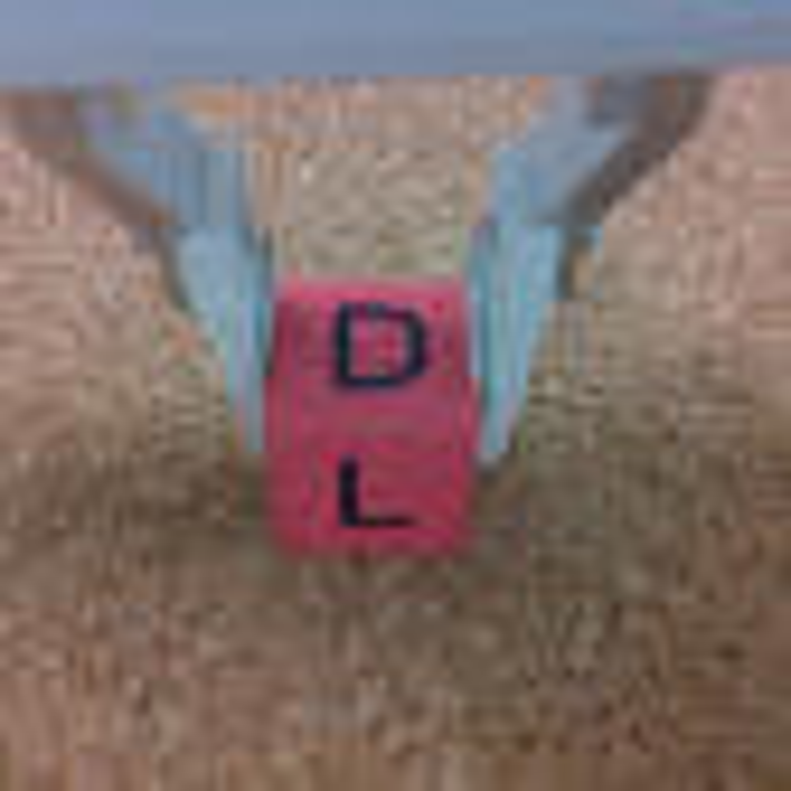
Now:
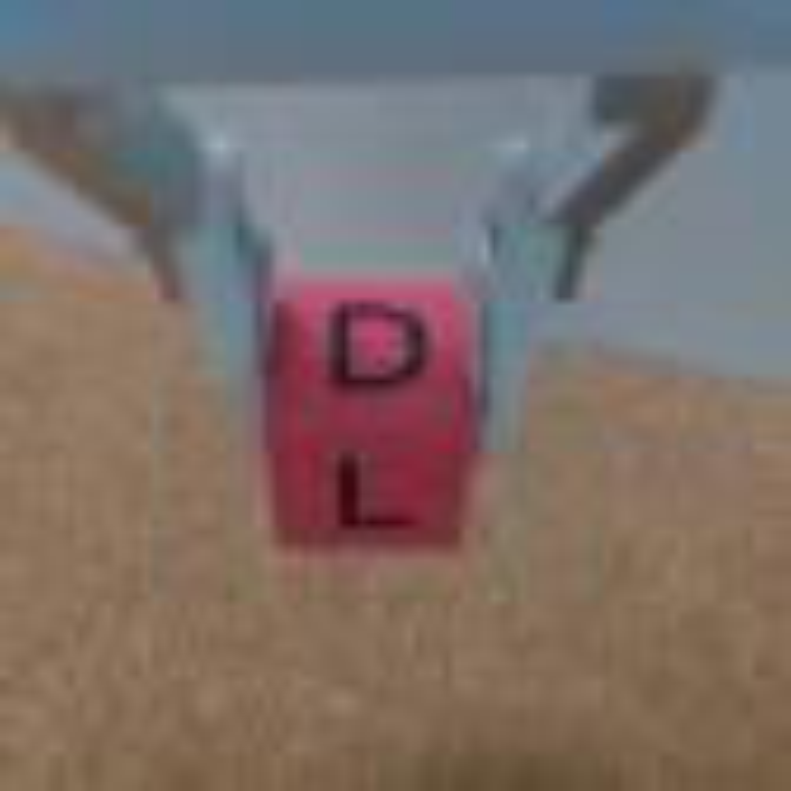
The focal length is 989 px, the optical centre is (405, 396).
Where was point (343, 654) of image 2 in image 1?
[165, 412]
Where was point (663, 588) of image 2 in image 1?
[662, 311]
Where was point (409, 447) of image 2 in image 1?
moved
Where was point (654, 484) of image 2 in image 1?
[650, 181]
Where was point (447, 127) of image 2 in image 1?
out of view
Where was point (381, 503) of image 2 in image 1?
moved
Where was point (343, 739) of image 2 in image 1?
[151, 528]
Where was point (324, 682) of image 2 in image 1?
[131, 451]
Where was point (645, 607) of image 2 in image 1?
[633, 336]
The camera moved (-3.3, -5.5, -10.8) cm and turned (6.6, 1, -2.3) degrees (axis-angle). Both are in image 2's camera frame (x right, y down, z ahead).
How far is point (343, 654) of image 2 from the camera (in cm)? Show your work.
Match in image 1: (165, 412)
Lens distortion: small
With the camera's turn undone = (165, 412) rotated by (-6.6, -1, 2.3) degrees = (142, 517)
Shift in x = 142 - 343 = -201 px
Pixels from centre = 142 - 405 = -263 px
Depth = (focal length * move right - pixels from centre * move ahead) / shift = (989 * (-3.3) - (-263) * (-10.8)) / (-201) = (-3263.7 - 2840.4) / (-201) = -6104.1 / (-201) = 30.4 cm
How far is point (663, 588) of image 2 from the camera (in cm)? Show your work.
Match in image 1: (662, 311)
Lens distortion: small
With the camera's turn undone = (662, 311) rotated by (-6.6, -1, 2.3) degrees = (644, 435)
Shift in y = 435 - 588 = -153 px
Pixels from centre = 435 - 396 = 39 px
Depth = (focal length * move down - pixels from centre * move ahead) / shift = (989 * (-5.5) - 39 * (-10.8)) / (-153) = (-5439.5 - (-421.2)) / (-153) = -5018.3 / (-153) = 32.8 cm
